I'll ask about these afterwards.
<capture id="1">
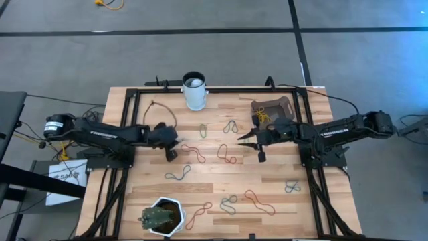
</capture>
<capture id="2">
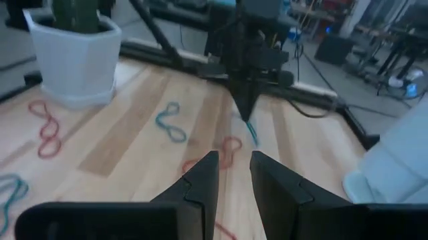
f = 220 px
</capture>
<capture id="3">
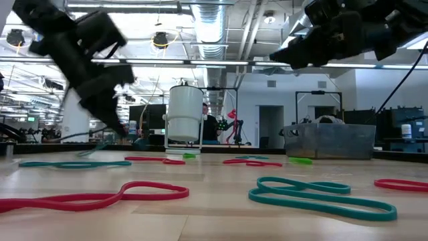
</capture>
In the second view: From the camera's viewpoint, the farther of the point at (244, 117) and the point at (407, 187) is the point at (244, 117).
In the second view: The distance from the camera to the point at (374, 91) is 3.988 metres.
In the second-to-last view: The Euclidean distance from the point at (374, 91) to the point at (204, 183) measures 4.941 metres.
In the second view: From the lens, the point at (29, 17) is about 0.332 metres away.
